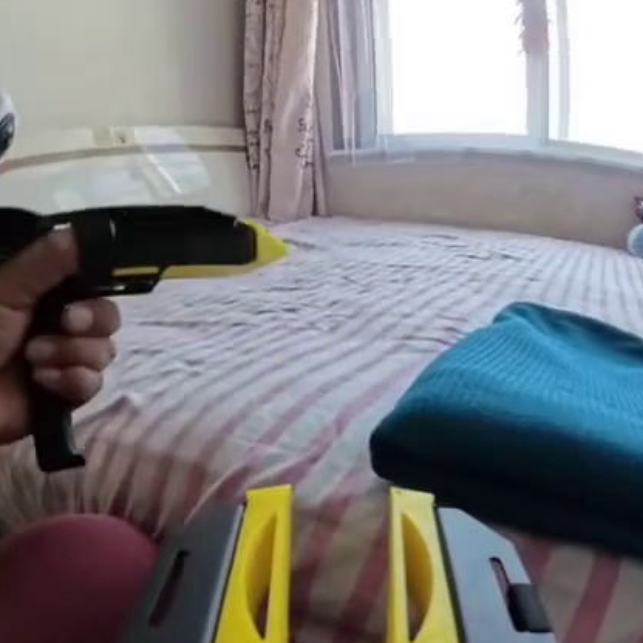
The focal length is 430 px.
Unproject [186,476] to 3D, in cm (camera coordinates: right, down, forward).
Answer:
(-9.9, 10.6, 29.1)

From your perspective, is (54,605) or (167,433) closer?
(54,605)

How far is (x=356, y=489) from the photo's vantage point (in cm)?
23.5

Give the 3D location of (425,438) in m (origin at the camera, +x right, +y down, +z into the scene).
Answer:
(0.053, 0.056, 0.209)

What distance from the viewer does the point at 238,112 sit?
2515 millimetres

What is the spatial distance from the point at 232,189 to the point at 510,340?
7.615 feet

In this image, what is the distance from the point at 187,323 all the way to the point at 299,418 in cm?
41.3

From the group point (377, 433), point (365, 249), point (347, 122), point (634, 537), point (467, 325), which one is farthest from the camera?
point (347, 122)

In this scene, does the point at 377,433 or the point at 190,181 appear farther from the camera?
the point at 190,181

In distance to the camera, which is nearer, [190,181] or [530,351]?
[530,351]

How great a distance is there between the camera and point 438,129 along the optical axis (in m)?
2.396

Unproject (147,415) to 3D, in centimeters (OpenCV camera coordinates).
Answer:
(-15.3, 7.3, 36.2)

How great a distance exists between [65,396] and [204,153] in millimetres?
2322

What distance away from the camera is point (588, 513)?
0.166m

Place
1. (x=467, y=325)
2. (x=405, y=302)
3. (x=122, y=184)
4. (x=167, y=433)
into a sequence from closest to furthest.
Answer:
(x=167, y=433)
(x=467, y=325)
(x=405, y=302)
(x=122, y=184)

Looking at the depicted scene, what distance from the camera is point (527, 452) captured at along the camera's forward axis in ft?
0.598

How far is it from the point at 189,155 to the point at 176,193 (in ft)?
0.757

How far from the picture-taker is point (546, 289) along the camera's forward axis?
2.652ft

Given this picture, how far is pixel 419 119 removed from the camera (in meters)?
2.437

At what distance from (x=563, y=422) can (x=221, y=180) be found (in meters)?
2.431

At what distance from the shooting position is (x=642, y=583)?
0.144 meters

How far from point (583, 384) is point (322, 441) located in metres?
0.189

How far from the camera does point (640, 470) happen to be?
154 millimetres
